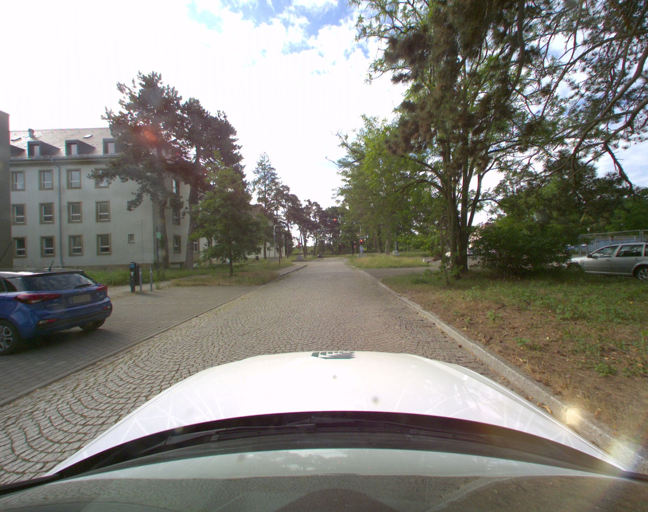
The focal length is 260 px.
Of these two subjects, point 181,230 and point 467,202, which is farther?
point 181,230

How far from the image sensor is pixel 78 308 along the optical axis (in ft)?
18.0

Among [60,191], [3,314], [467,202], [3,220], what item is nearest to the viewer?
[3,314]

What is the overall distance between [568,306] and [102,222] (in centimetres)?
3627

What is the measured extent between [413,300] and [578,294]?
366cm

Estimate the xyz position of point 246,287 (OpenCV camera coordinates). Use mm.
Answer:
(-3999, 1612, 13764)

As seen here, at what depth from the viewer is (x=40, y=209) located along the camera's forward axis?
92.4 feet

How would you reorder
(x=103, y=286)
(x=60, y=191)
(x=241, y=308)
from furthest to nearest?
(x=60, y=191)
(x=241, y=308)
(x=103, y=286)

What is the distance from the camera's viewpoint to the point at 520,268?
34.2ft

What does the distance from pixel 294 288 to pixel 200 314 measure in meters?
4.76

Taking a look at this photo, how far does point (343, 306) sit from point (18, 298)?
21.7ft

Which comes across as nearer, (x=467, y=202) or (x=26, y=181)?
(x=467, y=202)

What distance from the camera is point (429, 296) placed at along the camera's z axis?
7.62 metres

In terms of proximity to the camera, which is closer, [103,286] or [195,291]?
[103,286]

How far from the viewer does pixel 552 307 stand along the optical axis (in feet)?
15.9

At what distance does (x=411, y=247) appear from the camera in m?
9.82

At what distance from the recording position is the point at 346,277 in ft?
52.6

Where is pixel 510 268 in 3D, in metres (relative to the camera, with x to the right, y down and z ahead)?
(7.72, 0.53, 10.73)

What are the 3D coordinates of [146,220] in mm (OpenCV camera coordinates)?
(-18448, -3608, 27704)

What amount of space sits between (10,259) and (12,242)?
97 cm

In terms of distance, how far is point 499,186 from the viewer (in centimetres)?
1173

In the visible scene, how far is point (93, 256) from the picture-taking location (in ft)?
92.1

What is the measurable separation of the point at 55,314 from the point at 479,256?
13268 mm
